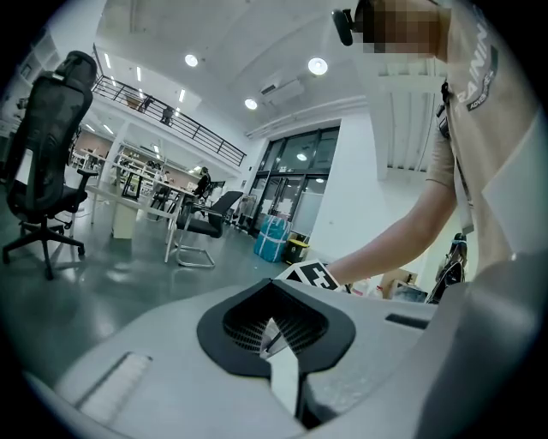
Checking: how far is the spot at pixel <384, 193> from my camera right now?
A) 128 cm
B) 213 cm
B) 213 cm
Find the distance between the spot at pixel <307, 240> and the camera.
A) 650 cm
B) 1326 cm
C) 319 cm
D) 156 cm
C) 319 cm
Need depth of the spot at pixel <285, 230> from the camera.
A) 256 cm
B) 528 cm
A) 256 cm
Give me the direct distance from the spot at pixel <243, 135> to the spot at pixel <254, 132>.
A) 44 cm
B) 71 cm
B) 71 cm
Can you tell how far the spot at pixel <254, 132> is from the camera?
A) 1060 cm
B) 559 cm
B) 559 cm
